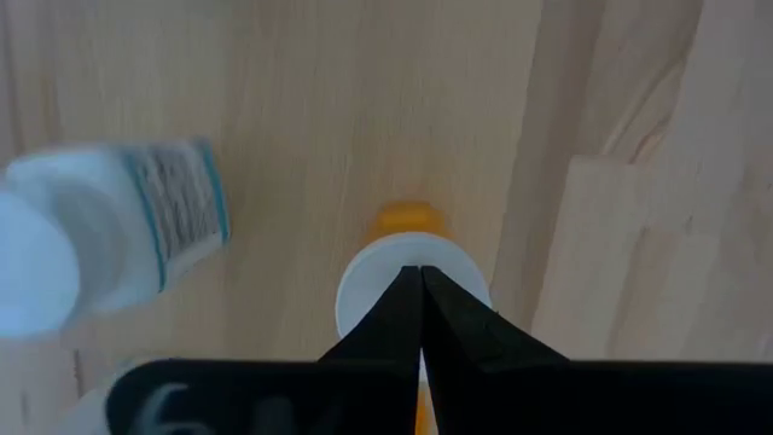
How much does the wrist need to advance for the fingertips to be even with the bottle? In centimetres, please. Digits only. 0.6
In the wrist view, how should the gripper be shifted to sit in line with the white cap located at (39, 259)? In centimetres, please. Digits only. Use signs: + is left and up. +9.4, +1.5
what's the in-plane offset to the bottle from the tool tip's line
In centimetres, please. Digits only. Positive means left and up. +8.7, +2.0
